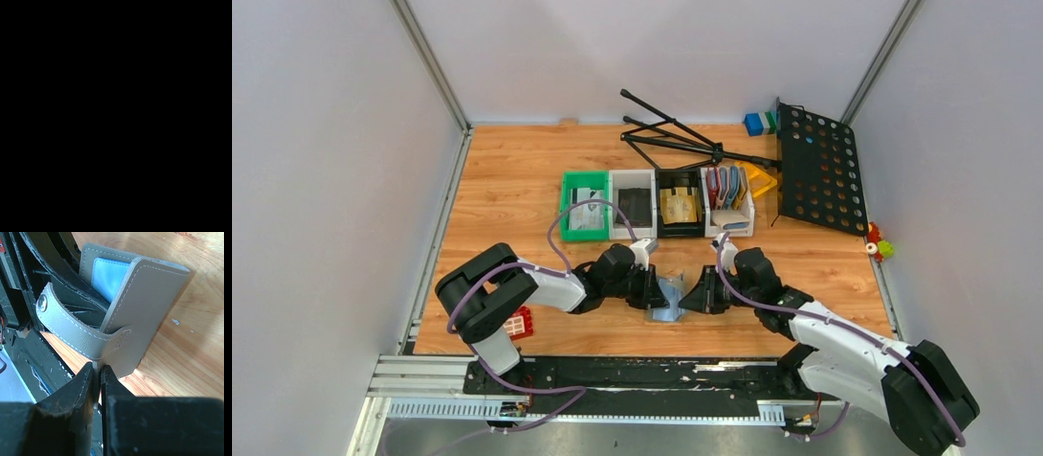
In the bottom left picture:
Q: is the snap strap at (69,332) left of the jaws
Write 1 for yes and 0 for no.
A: 1
